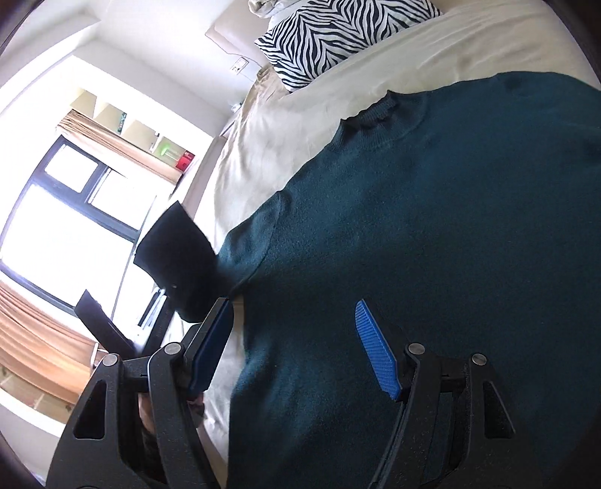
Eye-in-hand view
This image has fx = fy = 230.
Pixel (303, 391) is it farther from camera than pixel (211, 55)? Answer yes or no.

no

Work out how far the dark teal sweater @ (432, 211) is from the camera's viewpoint. Report lengths in mm. Tell me briefly.

Approximately 197 millimeters.

So which is further, pixel (355, 61) or pixel (382, 176)? Tell me briefly.

Pixel (355, 61) is deeper.

